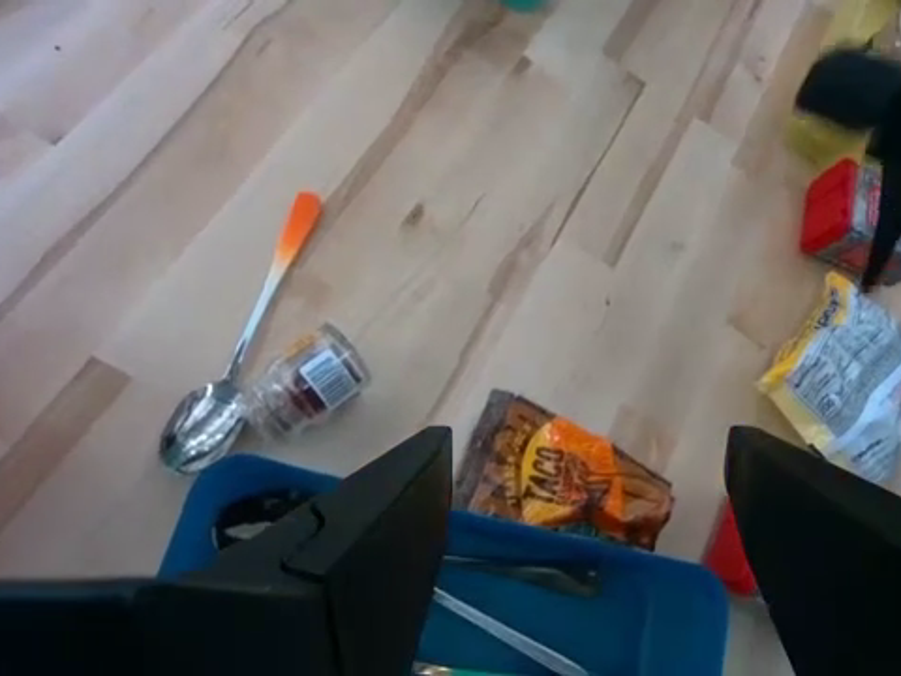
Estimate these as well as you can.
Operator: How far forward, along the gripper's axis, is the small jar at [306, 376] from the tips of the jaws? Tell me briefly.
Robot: Roughly 17.6cm ahead of the tips.
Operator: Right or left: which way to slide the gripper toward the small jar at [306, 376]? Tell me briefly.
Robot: Left!
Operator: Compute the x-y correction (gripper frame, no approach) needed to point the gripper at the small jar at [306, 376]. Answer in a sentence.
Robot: Move 12.4cm left and 6.0cm down.
